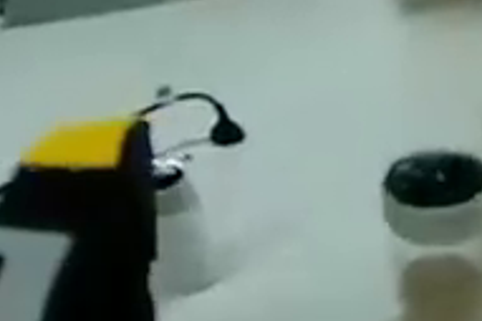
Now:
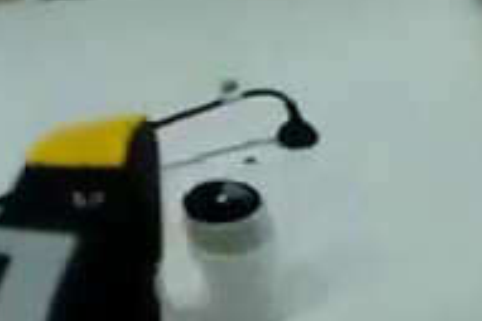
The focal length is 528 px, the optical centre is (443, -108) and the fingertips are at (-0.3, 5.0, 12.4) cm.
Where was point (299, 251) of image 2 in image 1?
[227, 231]
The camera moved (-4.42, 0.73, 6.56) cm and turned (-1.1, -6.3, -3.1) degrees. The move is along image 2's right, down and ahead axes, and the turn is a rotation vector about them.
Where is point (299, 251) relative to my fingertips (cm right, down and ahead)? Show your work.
Match in image 1: (227, 231)
Lens distortion: large, but it mostly cancels out here
With the camera's turn undone = (227, 231) rotated by (1.1, 6.3, 3.1) degrees = (278, 194)
Shift in y = 194 - 251 = -57 px
Pixels from centre = 194 - (-108) = 302 px
Depth = (focal length * move down - pixels from centre * move ahead) / shift = (528 * 0.73 - 302 * 6.56) / (-57) = (385.44 - 1981.12) / (-57) = -1595.68 / (-57) = 28.0 cm
Right of the camera ~ -9.6 cm
Down from the camera ~ 23.7 cm
Offset = (right, down, depth) - fingertips = (-9.6, 23.7, 28.0) - (-0.3, 5.0, 12.4) = (-9.3, 18.7, 15.6) cm
Between the fingers? no
